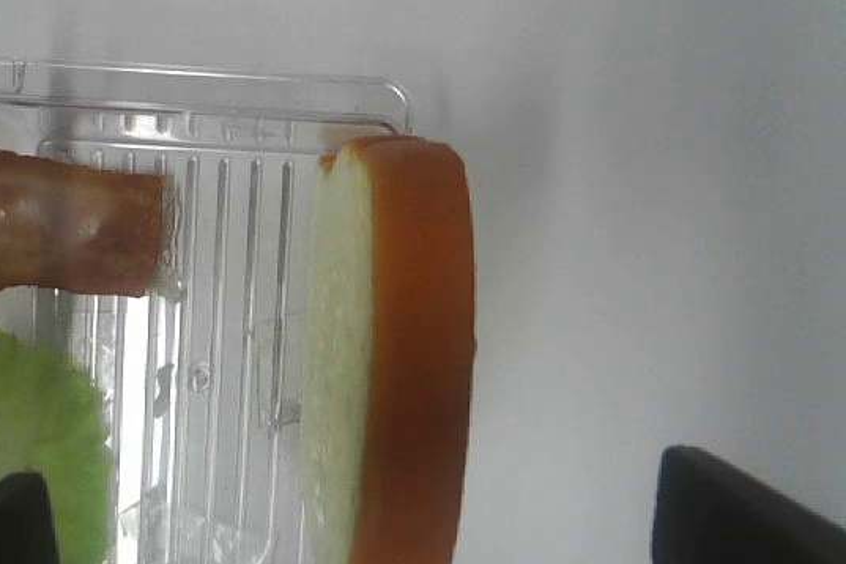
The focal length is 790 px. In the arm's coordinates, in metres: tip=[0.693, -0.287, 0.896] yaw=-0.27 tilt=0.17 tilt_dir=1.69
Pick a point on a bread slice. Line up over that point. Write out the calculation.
Bread slice: pixel (389, 361)
Going straight down, the gripper lands at: (348, 459)
Gap right in the image ≈ 0.007 m
Gap up in the image ≈ 0.019 m
Image right, in the arm's axes = (cos(yaw), sin(yaw)) = (cos(-0.27), sin(-0.27)) = (0.964, -0.267)
Image up, in the arm's axes = (-sin(yaw), cos(yaw)) = (0.267, 0.964)
Move = gap right * image right + gap up * image up = 0.007 * (0.964, -0.267) + 0.019 * (0.267, 0.964) = (0.012, 0.016) m
New position = tip + move = (0.693, -0.287) + (0.012, 0.016) = (0.705, -0.271) m
Distance to move = sqrt(0.012^2 + 0.016^2) = 0.02000 m
Lined up before the move (within 0.02 m)? 0.02000 >= 0.02, so no
